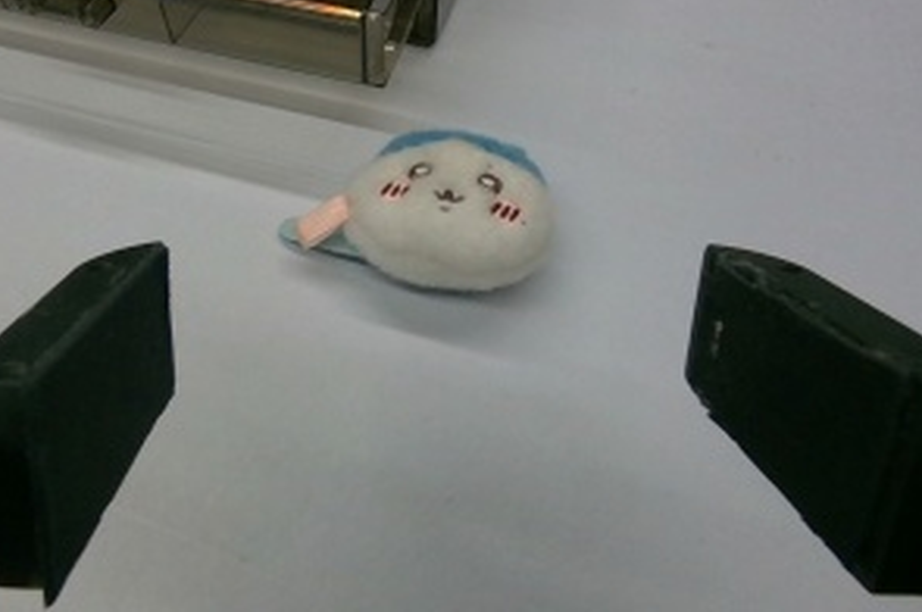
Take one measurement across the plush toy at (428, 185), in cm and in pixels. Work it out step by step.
Physical size ≈ 5.1 cm
Edges: (404, 284), (443, 129)
Size in the image = sqrt((443 - 404)^2 + (284 - 129)^2) = 160 px
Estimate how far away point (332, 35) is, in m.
0.21
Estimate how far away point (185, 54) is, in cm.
29.1
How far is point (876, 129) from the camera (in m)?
0.26
